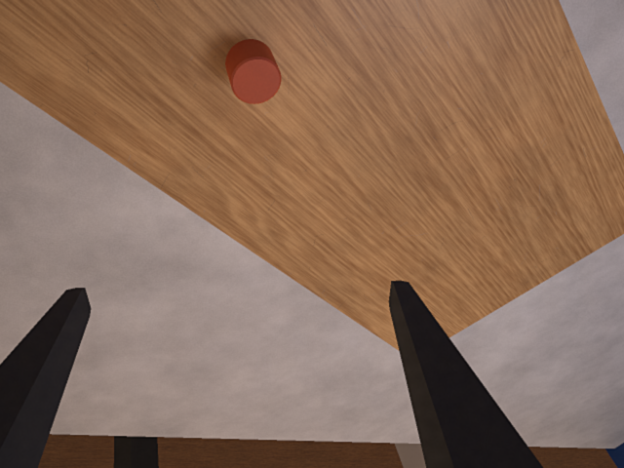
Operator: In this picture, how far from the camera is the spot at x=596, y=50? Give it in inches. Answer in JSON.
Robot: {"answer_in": 12.2}
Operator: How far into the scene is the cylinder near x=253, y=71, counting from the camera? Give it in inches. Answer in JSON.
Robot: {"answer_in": 9.6}
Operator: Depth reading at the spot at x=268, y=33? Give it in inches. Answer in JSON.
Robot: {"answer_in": 10.0}
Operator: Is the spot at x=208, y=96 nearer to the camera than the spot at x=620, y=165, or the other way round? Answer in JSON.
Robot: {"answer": "spot at x=208, y=96"}
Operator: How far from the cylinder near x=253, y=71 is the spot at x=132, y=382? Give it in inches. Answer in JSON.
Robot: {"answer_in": 11.1}
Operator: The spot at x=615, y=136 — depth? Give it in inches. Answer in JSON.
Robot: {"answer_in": 14.2}
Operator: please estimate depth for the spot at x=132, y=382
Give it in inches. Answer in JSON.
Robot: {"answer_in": 16.5}
